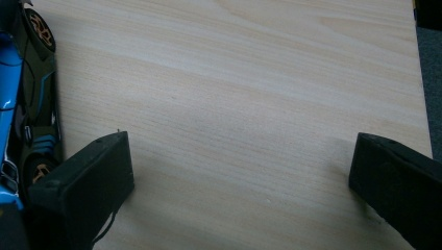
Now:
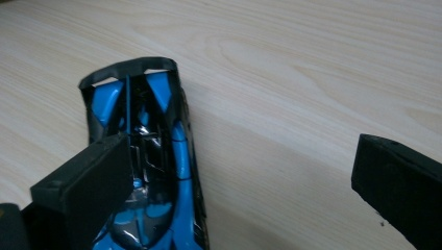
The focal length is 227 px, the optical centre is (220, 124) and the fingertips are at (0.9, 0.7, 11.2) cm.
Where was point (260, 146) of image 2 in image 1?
[146, 73]
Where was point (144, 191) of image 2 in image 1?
out of view
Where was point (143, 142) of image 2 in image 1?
out of view
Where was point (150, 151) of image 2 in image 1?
out of view
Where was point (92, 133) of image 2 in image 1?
out of view
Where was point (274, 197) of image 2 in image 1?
[163, 128]
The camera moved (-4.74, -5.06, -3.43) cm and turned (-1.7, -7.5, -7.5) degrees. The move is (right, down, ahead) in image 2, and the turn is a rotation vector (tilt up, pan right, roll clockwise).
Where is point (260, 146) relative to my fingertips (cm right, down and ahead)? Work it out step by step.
In image 1: (146, 73)
Lens distortion: small
With the camera's turn undone = (146, 73) rotated by (1.7, 7.5, 7.5) degrees = (185, 60)
Disparity in y = 60 − 146 = -86 px
Pixels from centre = 60 − 124 = -64 px
Depth = (focal length × move down − pixels from centre × move ahead) ÷ disparity = (227 × (-5.06) − (-64) × (-3.43)) ÷ (-86) = (-1148.62 − 219.52) ÷ (-86) = -1368.14 ÷ (-86) = 15.9 cm
Right of the camera = (x − centre x) × depth ÷ focal length = (260 − 220) × 15.9 ÷ 227 = 2.8 cm
Down from the camera = (y − centre y) × depth ÷ focal length = (146 − 124) × 15.9 ÷ 227 = 1.5 cm
From the fingertips = (right, down, depth) − fingertips = (2.8, 1.5, 15.9) − (0.9, 0.7, 11.2) = (1.9, 0.8, 4.7) cm
Would closing now pinch that exact spot? no
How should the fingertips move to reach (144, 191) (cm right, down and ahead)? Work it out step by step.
In image 1: out of view, so can't triangulate
Depth ≈ 12.5 cm
Right of the camera = (x − centre x) × depth ÷ focal length = (144 − 220) × 12.5 ÷ 227 = -4.2 cm
Down from the camera = (y − centre y) × depth ÷ focal length = (191 − 124) × 12.5 ÷ 227 = 3.7 cm
From the fingertips = (right, down, depth) − fingertips = (-4.2, 3.7, 12.5) − (0.9, 0.7, 11.2) = (-5.1, 3.0, 1.3) cm
Would closing now pinch that exact spot? no
